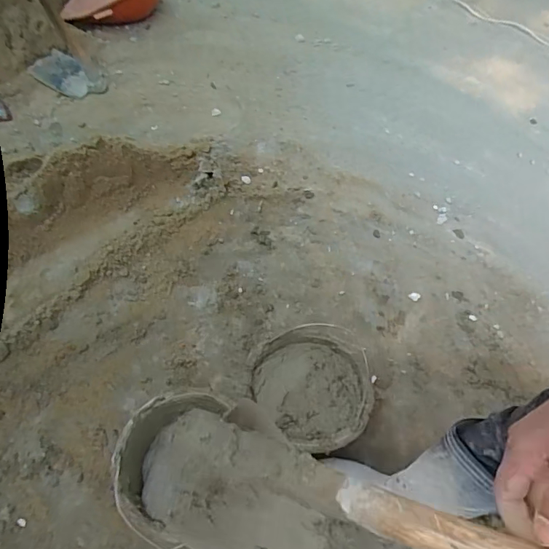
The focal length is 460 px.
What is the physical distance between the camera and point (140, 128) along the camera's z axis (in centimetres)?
158.9

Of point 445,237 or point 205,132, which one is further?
point 205,132

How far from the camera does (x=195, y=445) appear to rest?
18.32 inches

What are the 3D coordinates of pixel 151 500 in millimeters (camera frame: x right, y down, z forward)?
(-216, 398, 812)

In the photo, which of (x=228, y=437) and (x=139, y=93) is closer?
(x=228, y=437)

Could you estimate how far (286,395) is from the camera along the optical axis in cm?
90.8

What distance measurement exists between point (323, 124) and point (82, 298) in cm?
101.8

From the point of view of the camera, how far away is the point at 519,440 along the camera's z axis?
34.6 centimetres

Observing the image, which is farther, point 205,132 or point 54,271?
point 205,132

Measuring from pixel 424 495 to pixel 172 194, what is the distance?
1052mm

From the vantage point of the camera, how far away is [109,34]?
184.1 cm

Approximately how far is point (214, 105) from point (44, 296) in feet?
3.00

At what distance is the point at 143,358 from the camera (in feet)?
3.62

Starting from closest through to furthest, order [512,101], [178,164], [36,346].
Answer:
[36,346]
[178,164]
[512,101]

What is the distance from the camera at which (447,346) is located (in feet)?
3.76

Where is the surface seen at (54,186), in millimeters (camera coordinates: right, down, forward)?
(-607, -243, 1277)

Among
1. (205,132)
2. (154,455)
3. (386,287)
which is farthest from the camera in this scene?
(205,132)

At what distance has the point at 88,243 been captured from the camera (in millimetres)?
1296

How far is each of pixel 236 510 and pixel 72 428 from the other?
2.014ft

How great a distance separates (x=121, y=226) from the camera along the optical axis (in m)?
1.36

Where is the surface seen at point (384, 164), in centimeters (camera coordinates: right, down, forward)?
(36.9, -36.6, 154.2)

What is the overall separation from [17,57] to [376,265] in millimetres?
1436

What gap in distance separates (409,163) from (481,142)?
293 millimetres
